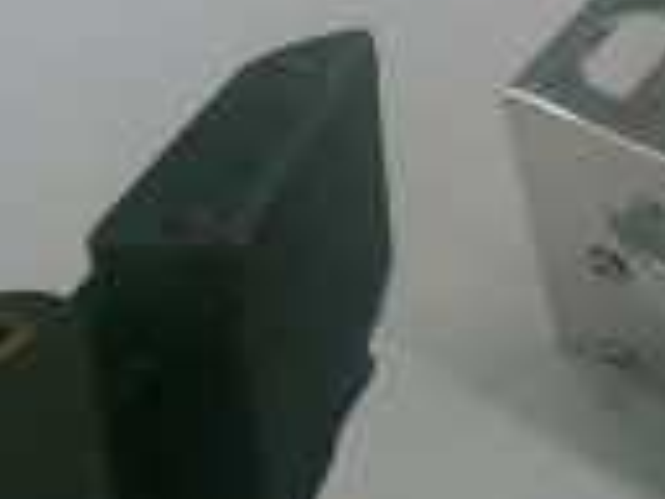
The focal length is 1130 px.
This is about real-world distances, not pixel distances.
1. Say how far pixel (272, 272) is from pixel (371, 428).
152 millimetres or so.
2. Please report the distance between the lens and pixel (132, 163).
It's about 290 millimetres away.
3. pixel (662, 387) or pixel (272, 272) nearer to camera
Pixel (272, 272) is nearer the lens.
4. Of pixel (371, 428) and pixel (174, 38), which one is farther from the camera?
Farther: pixel (174, 38)
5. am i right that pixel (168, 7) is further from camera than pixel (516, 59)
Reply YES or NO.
YES
